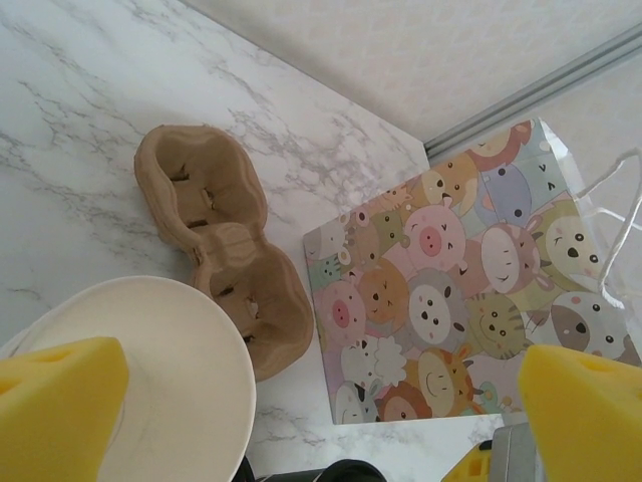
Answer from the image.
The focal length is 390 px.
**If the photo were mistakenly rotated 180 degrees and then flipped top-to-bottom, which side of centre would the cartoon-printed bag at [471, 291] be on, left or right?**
Left

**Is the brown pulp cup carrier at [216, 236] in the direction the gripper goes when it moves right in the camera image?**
No

